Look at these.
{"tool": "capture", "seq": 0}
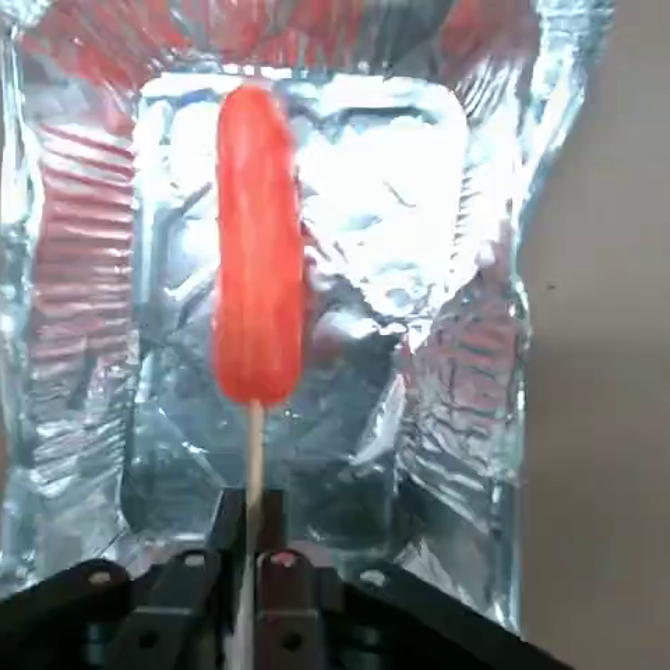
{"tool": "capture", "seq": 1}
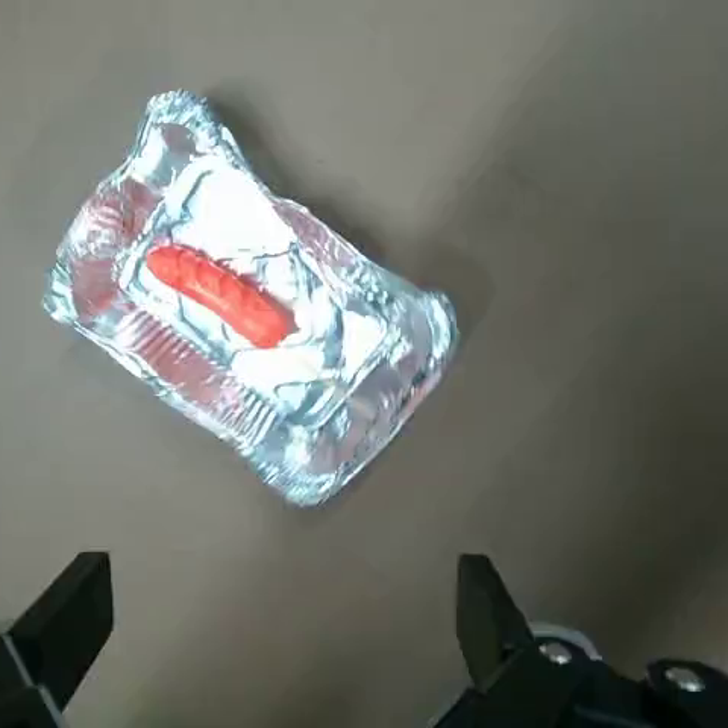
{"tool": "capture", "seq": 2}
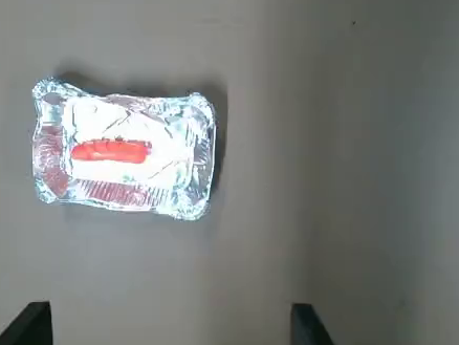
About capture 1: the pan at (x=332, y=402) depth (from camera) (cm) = 39.0
